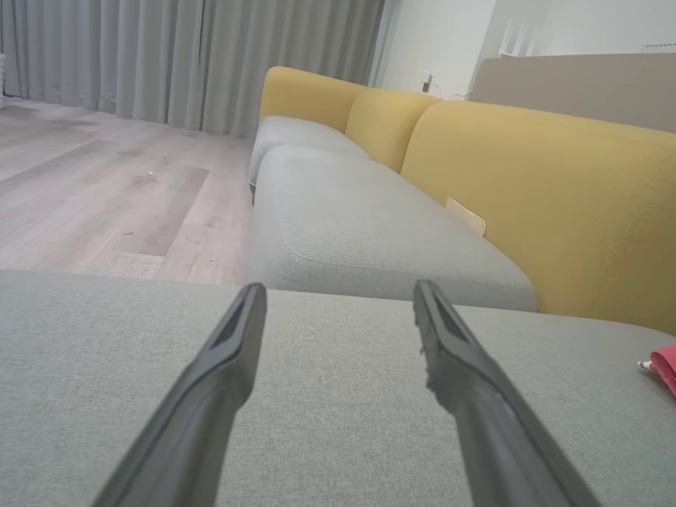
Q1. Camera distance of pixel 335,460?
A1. 24.4 centimeters

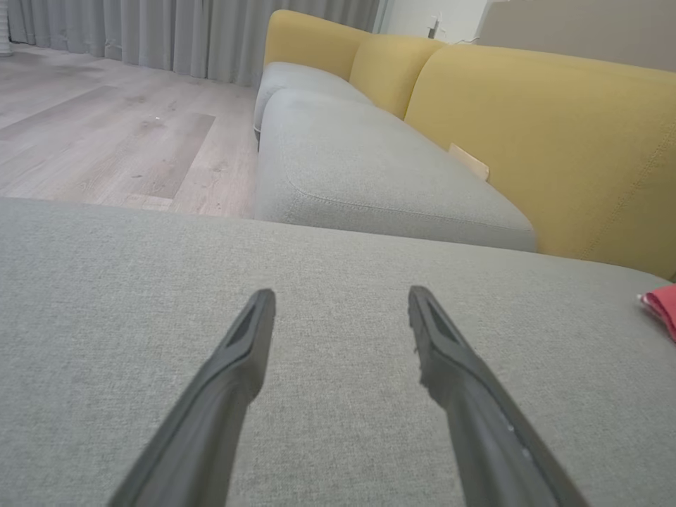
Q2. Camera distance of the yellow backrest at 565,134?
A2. 74.3 centimeters

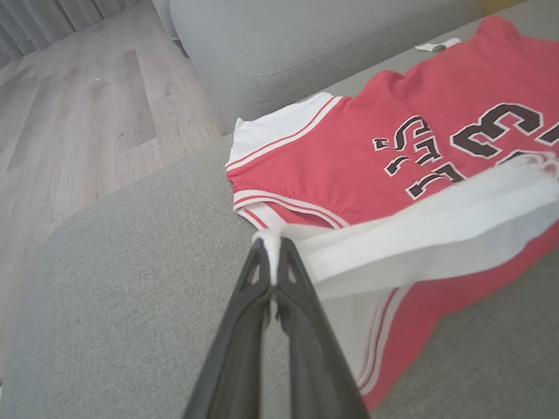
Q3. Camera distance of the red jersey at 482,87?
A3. 28.8 centimeters

